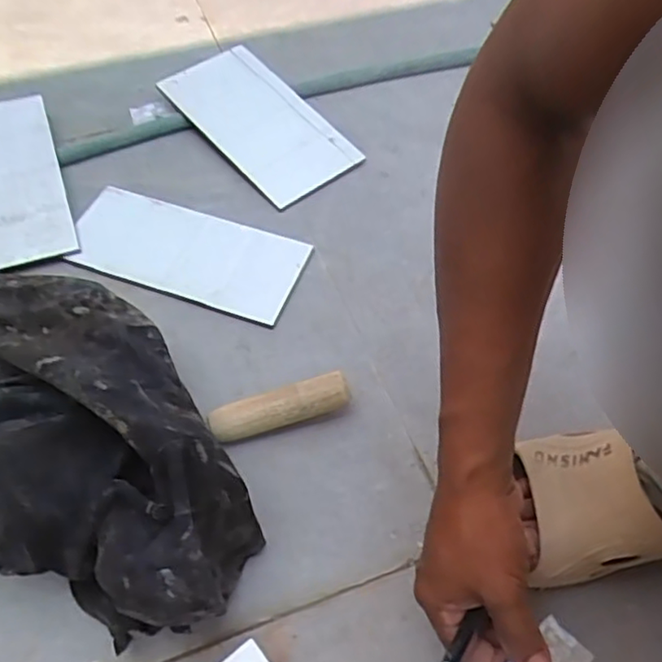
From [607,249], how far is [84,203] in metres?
0.536

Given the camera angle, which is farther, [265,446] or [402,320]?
[402,320]

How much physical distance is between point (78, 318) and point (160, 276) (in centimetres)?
11.4

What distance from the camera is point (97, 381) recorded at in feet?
1.559

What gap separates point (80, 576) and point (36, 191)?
41.7 centimetres

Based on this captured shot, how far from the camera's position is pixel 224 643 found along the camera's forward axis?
46.1cm

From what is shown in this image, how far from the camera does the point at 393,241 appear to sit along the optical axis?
0.686m

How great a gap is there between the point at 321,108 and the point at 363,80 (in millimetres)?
81

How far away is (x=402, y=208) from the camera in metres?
0.717

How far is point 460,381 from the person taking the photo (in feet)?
1.234

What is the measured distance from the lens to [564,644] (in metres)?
0.396

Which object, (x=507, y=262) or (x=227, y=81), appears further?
(x=227, y=81)

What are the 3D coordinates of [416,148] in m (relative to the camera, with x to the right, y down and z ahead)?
(0.105, -0.222, 0.774)

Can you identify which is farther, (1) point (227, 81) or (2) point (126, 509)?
(1) point (227, 81)

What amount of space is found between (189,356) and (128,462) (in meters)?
0.174

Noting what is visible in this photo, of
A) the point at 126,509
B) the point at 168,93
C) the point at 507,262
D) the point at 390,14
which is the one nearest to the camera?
the point at 507,262

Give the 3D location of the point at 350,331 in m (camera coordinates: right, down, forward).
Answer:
(0.019, 0.000, 0.621)

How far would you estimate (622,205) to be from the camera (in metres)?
0.567

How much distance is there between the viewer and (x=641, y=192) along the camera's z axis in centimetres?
56.5

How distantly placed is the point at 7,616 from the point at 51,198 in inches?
16.08

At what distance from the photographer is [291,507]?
1.711 ft

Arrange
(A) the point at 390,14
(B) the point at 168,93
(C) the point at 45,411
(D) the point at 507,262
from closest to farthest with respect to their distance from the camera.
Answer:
(D) the point at 507,262
(C) the point at 45,411
(B) the point at 168,93
(A) the point at 390,14

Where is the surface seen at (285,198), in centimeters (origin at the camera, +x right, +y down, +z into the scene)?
(-5.2, -15.1, 72.3)
